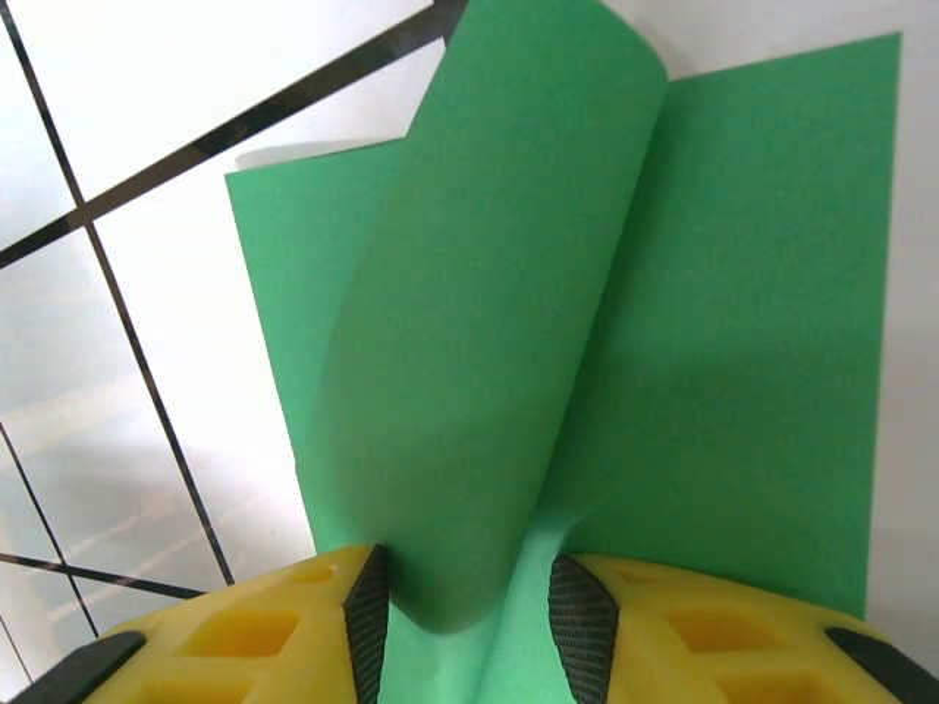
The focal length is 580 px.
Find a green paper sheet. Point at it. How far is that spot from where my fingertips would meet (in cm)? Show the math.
Where the fingertips would meet: at (481, 572), depth ≈ 9.3 cm
Green paper sheet: at (429, 270), depth ≈ 7.4 cm
Ahead = object depth - fingertip depth = 7.4 - 9.3 = -1.9 cm
Right of the fingertips ≈ -0.7 cm
Down from the fingertips ≈ -4.6 cm
Distance = √(ahead² + right² + down²) = √((-1.9)² + (-0.7)² + (-4.6)²) = 5.0 cm
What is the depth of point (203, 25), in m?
0.09
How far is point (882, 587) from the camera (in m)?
0.07
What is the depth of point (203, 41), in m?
0.09
